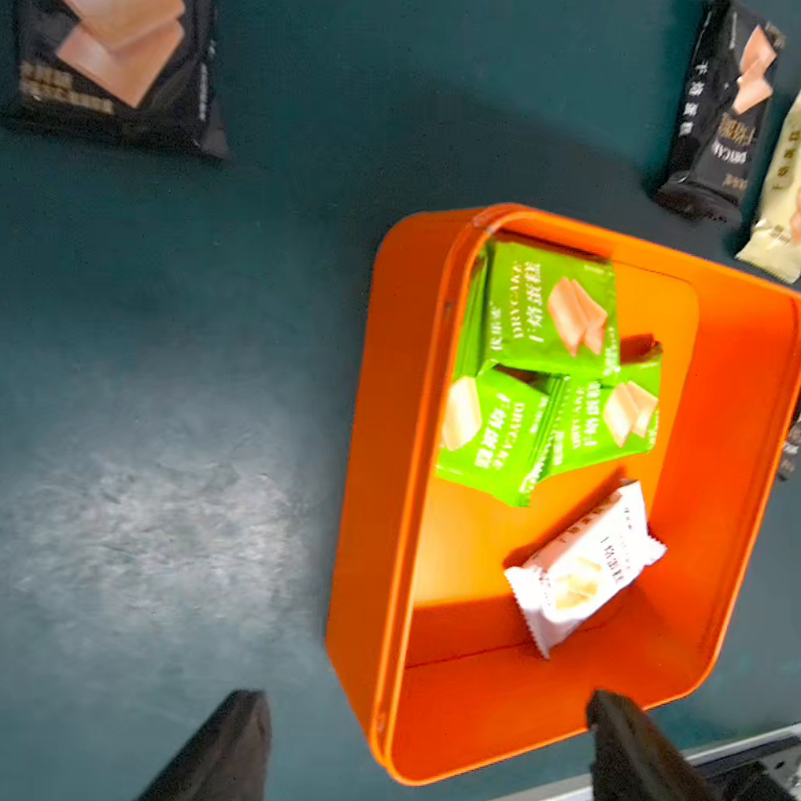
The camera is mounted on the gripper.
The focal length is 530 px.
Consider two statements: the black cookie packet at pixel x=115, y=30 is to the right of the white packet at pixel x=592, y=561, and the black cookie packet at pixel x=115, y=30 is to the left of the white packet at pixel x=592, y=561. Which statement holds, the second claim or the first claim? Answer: The second claim
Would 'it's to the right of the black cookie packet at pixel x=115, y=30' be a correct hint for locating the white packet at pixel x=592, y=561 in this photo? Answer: Yes
